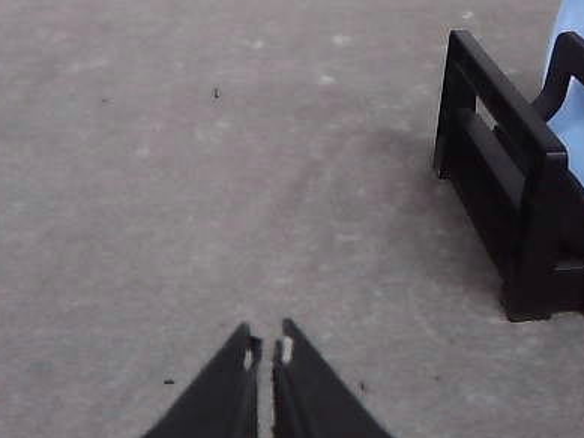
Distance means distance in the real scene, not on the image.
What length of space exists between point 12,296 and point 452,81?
0.766ft

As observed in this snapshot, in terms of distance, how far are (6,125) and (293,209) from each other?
8.17 inches

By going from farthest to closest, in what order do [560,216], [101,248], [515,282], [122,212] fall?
[122,212], [101,248], [515,282], [560,216]

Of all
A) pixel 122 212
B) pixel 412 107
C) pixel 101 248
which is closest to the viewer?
pixel 101 248

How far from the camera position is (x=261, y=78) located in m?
0.478

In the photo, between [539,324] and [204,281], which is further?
[204,281]

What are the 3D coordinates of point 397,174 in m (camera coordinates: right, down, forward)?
(0.058, -0.024, 0.375)

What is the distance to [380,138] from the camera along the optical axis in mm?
406

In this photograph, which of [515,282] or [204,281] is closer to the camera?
[515,282]

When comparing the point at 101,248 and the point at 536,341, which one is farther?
the point at 101,248

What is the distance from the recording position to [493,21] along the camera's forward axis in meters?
0.551

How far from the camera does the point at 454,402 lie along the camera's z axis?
254mm

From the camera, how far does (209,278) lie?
0.309m

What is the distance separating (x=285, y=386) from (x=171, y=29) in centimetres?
50.6

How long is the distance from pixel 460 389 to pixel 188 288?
121mm

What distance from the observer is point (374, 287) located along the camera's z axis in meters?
0.303

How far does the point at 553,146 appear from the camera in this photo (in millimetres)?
244

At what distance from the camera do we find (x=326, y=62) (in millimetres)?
497

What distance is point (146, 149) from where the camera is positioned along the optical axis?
0.402 metres

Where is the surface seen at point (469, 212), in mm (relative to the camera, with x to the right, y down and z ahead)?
(88, -4, 343)

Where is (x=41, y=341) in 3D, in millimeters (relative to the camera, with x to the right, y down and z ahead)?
(-103, 50, 280)

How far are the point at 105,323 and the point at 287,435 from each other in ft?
0.682
